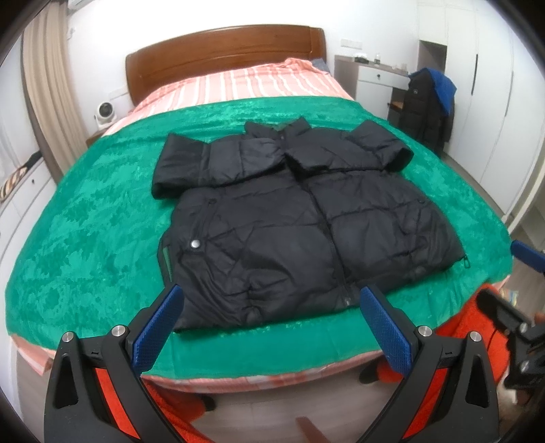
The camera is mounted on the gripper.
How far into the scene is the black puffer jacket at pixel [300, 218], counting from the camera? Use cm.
34.5
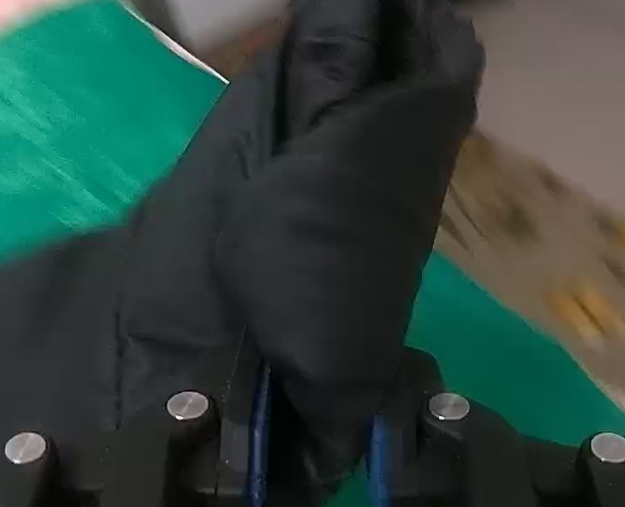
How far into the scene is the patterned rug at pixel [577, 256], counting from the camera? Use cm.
125.6
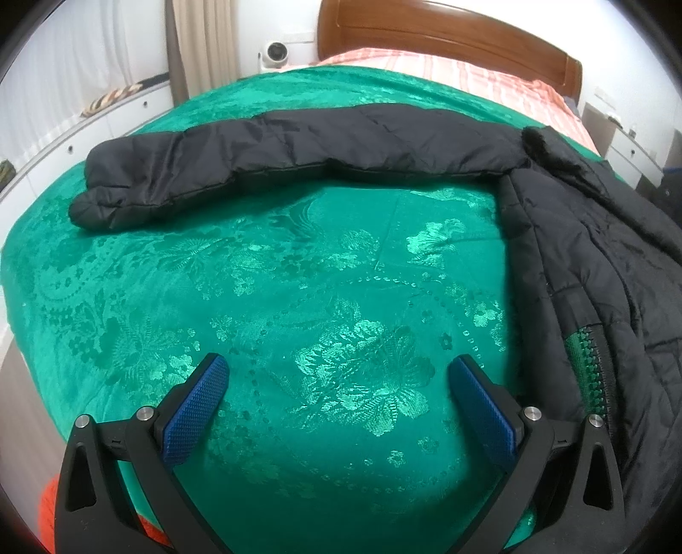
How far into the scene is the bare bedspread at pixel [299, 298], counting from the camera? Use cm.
14.1
